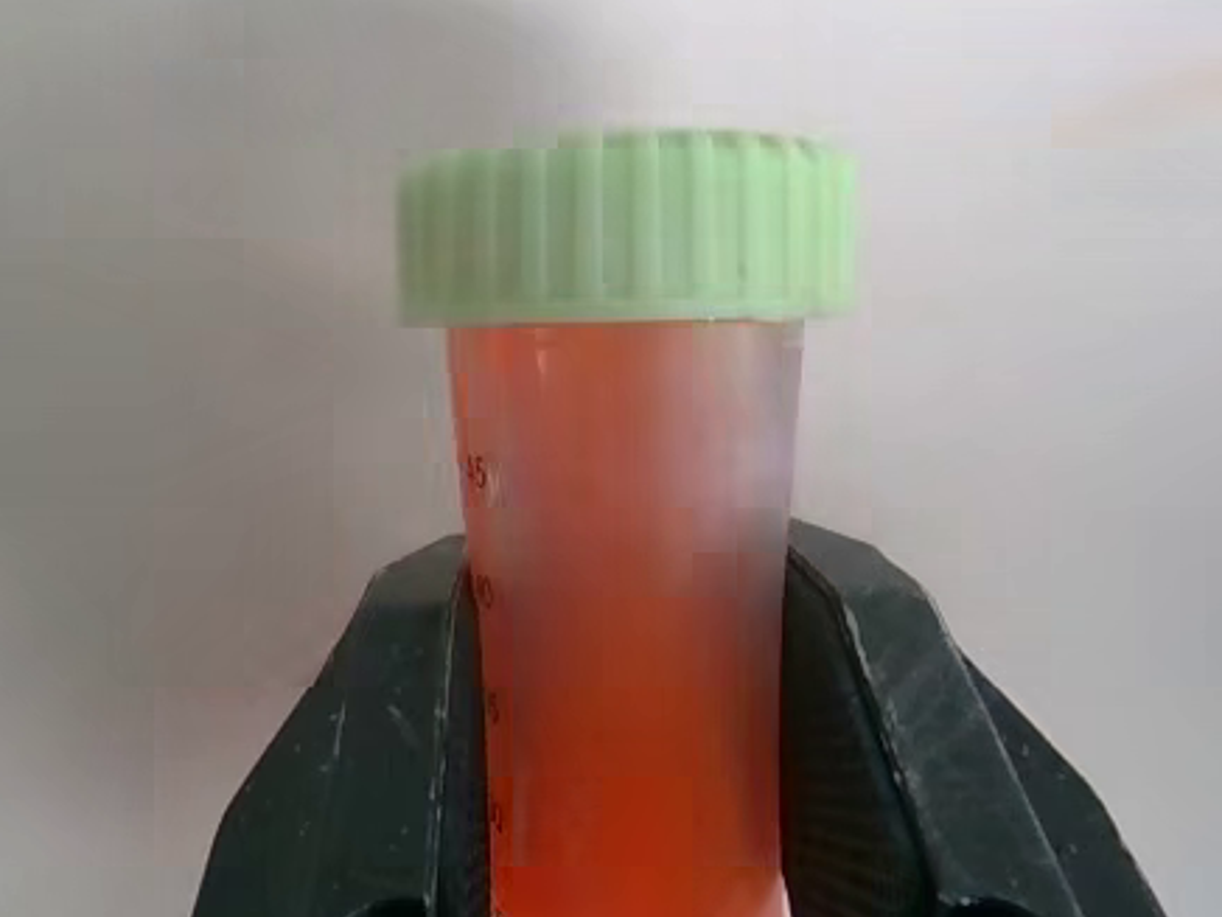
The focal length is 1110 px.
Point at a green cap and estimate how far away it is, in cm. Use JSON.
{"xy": [634, 225], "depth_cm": 7.0}
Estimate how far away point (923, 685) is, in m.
0.069
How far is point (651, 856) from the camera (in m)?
0.079
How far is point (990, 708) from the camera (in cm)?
6.7
